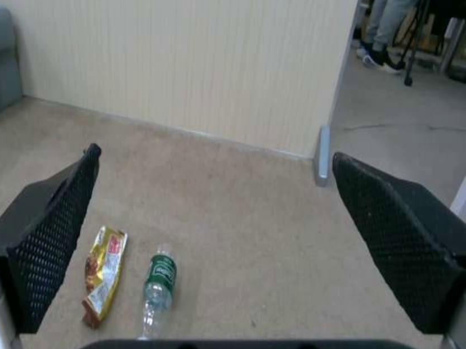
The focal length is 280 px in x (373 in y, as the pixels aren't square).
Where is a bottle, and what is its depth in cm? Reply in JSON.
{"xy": [159, 284], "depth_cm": 52.2}
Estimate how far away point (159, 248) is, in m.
0.669
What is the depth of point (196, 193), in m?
0.843
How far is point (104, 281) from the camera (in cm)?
57.2
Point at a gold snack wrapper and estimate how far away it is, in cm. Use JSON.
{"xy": [104, 259], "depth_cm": 60.7}
